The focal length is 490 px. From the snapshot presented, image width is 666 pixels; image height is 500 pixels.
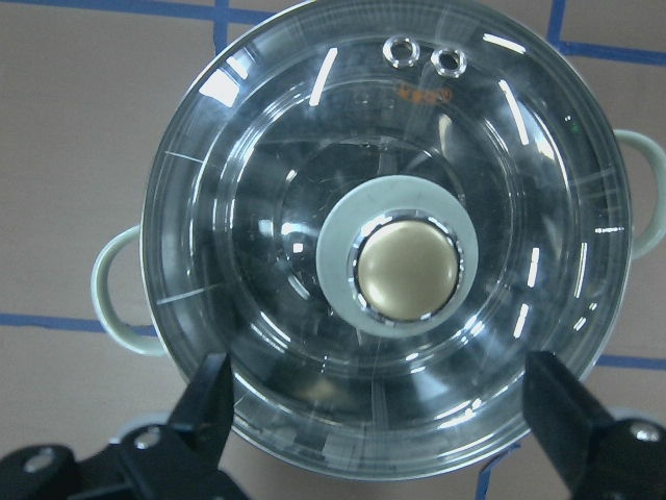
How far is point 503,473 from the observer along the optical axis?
0.41 metres

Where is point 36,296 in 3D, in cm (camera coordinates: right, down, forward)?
(-23.7, 3.7, 37.7)

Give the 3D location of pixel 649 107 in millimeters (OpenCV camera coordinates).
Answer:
(233, -106, 366)

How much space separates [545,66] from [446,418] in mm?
188

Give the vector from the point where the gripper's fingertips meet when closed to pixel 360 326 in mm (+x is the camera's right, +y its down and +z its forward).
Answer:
(-3, -5, 49)

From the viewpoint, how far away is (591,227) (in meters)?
0.25

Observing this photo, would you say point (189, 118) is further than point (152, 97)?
No

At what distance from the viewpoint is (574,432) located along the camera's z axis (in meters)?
0.11

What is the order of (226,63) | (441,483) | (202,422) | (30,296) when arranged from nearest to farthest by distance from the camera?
1. (202,422)
2. (226,63)
3. (30,296)
4. (441,483)

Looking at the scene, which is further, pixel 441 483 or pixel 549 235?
pixel 441 483

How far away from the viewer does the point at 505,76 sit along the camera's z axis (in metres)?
0.24

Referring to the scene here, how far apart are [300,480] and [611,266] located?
305 mm

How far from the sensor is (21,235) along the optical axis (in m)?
0.37

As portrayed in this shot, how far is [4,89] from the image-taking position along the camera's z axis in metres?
0.35

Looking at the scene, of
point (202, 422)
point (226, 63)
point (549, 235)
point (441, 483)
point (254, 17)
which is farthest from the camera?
point (441, 483)

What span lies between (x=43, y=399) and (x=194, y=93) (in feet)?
1.01

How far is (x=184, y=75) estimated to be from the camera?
1.159ft

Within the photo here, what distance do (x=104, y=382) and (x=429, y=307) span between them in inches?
12.45

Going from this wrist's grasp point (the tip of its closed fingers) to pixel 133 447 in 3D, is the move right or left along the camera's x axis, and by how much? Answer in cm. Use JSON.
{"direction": "left", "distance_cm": 5.2}

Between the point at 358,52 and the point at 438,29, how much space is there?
40 millimetres

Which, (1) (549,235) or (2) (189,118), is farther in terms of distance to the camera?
(1) (549,235)

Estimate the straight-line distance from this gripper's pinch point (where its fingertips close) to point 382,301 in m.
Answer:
0.03

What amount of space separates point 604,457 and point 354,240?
115 mm

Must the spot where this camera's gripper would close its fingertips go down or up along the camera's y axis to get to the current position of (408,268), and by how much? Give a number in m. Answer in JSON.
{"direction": "up", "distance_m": 0.031}

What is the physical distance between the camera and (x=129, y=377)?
39.0 centimetres

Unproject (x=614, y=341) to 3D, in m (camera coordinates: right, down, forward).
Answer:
(0.222, 0.076, 0.396)

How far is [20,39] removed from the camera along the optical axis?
1.135 feet
